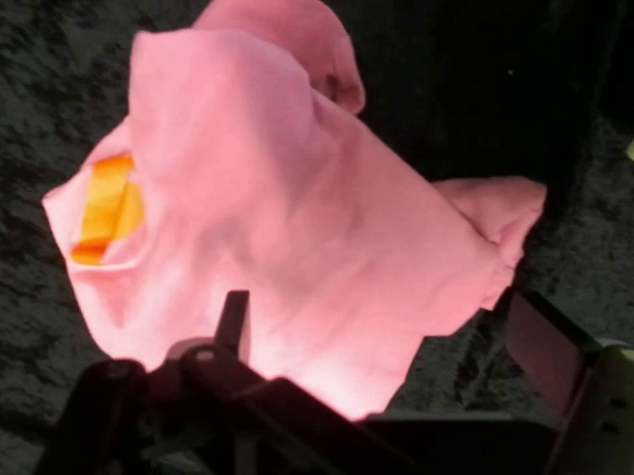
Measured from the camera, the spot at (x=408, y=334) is 0.237 meters away.
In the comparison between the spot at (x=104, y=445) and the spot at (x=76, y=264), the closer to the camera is the spot at (x=104, y=445).
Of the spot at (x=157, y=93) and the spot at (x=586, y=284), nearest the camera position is the spot at (x=157, y=93).
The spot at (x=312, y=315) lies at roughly 0.213 meters from the camera.
